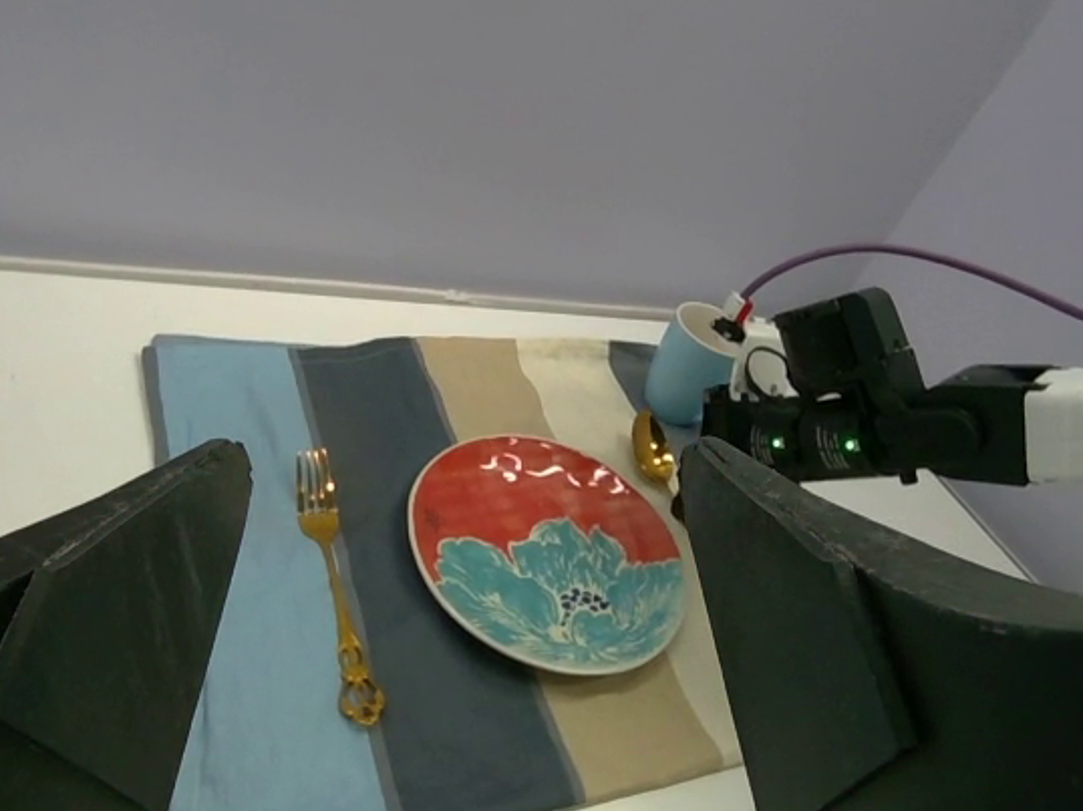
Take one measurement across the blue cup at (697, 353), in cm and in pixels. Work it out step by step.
True size ≈ 12.3 cm
Opposite edges: (669, 424), (716, 308)
Apparent size = √((716 - 669)² + (424 - 308)²) = 125 px
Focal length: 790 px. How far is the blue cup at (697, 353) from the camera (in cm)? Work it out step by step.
Distance from the camera = focal length · true size / apparent size = 790 · 12.3 / 125 = 77.7 cm
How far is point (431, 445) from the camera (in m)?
0.637
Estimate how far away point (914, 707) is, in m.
0.069
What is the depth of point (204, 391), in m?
0.612
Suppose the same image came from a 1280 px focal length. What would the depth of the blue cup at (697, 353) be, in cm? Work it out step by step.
Distance from the camera = focal length · true size / apparent size = 1280 · 12.3 / 125 = 126.0 cm
